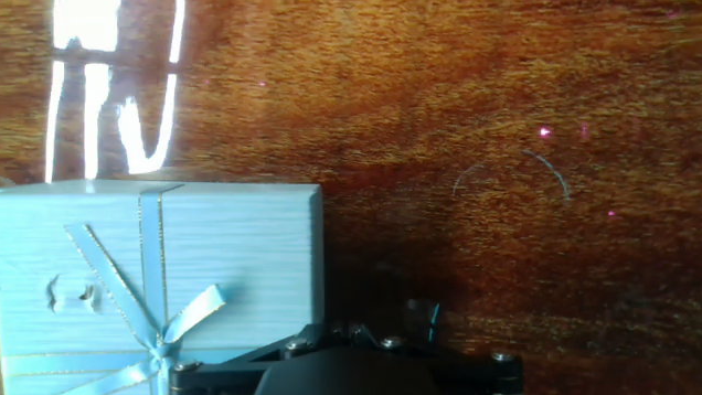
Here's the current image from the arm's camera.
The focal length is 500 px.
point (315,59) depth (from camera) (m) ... 0.283
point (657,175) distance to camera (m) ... 0.242
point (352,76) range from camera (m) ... 0.278
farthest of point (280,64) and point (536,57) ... point (280,64)
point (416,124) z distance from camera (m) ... 0.271
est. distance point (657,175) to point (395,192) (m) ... 0.129
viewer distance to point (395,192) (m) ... 0.279
